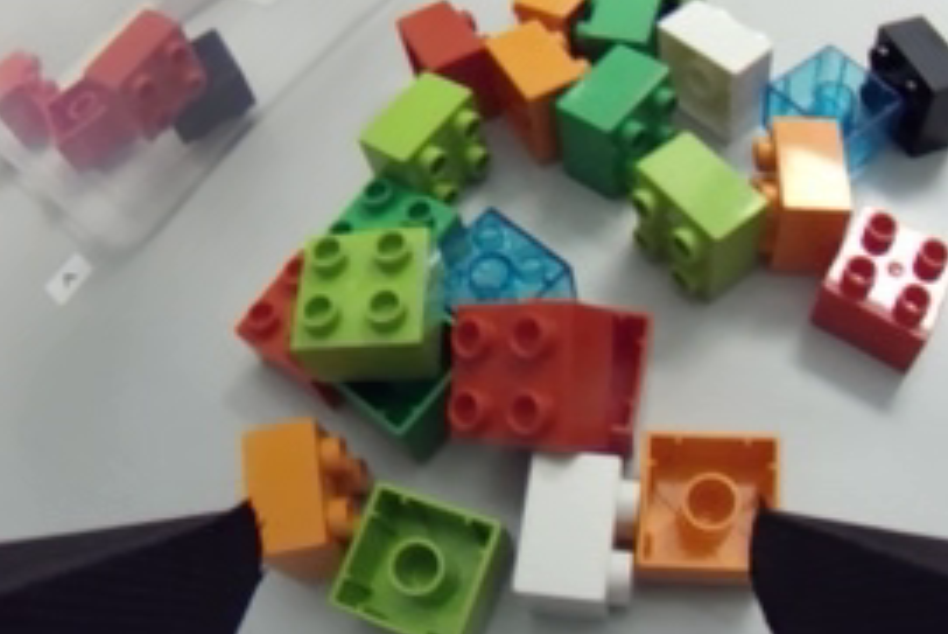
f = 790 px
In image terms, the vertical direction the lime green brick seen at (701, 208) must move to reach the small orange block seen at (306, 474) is down.
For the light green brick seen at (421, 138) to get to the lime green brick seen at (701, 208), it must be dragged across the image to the right.
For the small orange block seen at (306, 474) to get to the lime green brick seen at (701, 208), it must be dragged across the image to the right.
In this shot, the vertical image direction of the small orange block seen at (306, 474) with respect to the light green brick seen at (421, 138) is down.
